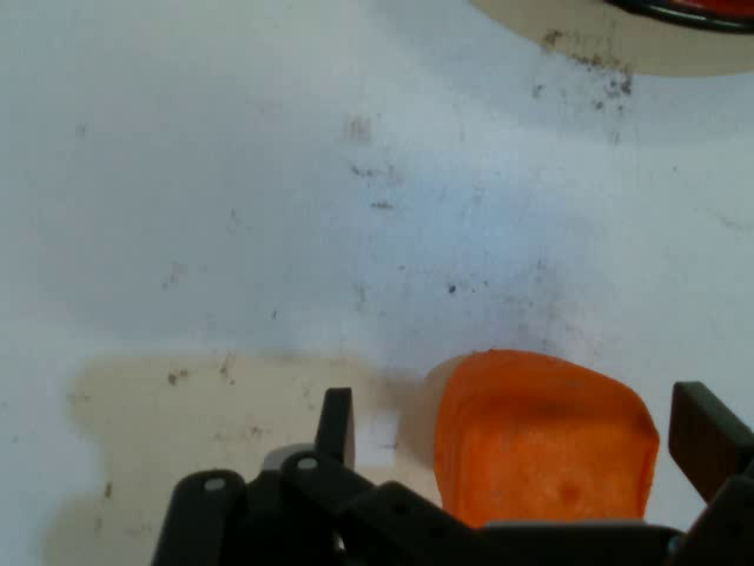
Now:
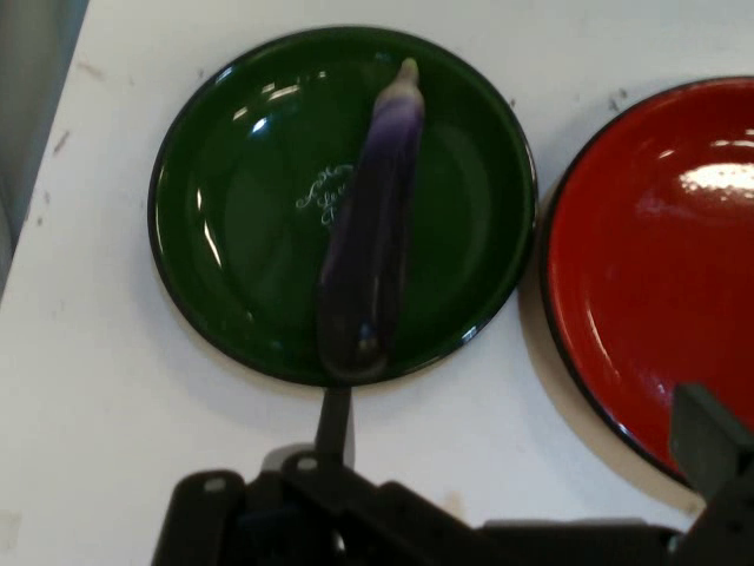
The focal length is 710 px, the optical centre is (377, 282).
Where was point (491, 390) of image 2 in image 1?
out of view
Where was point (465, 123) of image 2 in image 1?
out of view
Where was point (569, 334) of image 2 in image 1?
out of view
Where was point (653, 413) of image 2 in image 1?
out of view
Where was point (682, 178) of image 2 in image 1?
out of view
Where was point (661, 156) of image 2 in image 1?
out of view
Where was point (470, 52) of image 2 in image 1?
out of view
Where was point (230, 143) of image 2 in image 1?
out of view
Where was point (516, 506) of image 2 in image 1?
[284, 26]
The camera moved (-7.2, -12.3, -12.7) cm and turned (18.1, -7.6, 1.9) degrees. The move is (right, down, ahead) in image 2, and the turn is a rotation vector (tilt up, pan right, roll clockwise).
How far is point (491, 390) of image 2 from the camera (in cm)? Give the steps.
Same point in image 1: out of view, so can't triangulate
Depth: about 39.5 cm
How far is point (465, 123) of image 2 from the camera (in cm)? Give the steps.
Same point in image 1: out of view, so can't triangulate
Depth: about 43.3 cm
